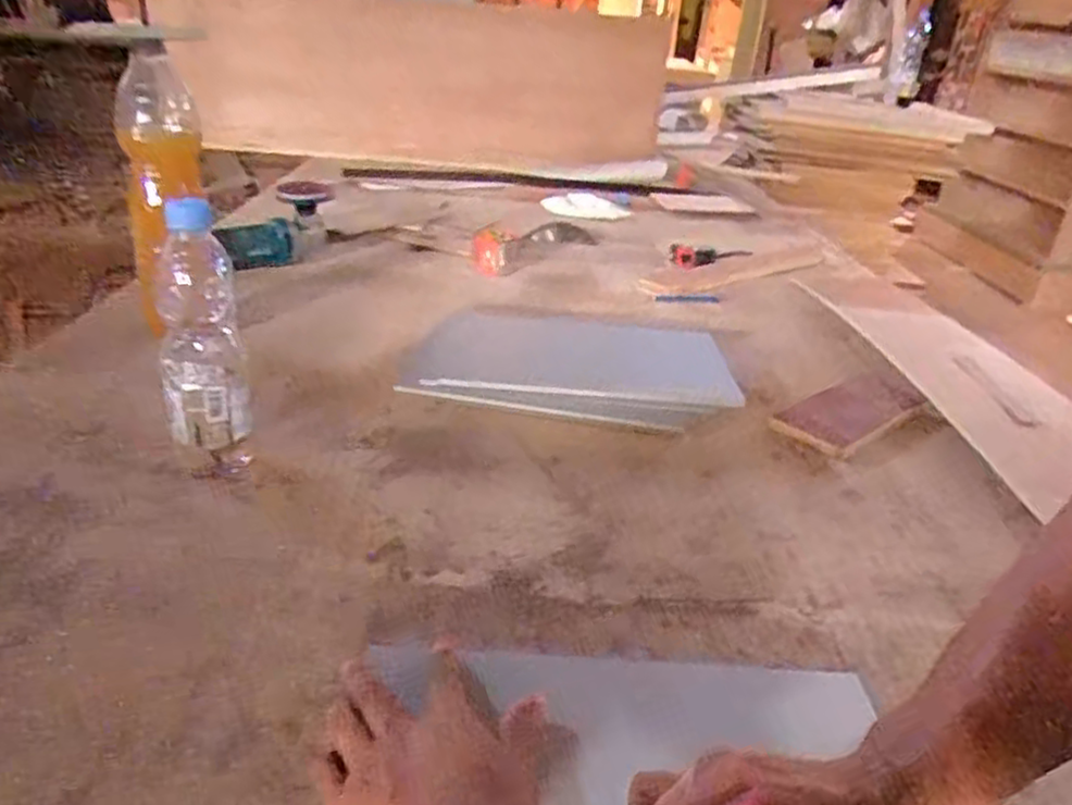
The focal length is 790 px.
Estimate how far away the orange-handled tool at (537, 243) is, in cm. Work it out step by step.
Opposite edges: (471, 253), (597, 242)
Real span parallel to the image plane ~ 22.8 cm
Span in pixels = sqrt((597 - 471)**2 + (253 - 242)**2) = 126 px
Depth = focal length * real span / span in pixels = 790 * 22.8 / 126 = 143.0 cm
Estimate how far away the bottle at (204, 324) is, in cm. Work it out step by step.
Opposite edges: (182, 197), (213, 453)
Real span parallel to the image plane ~ 21.9 cm
Span in pixels = sqrt((213 - 182)**2 + (453 - 197)**2) = 258 px
Depth = focal length * real span / span in pixels = 790 * 21.9 / 258 = 67.1 cm
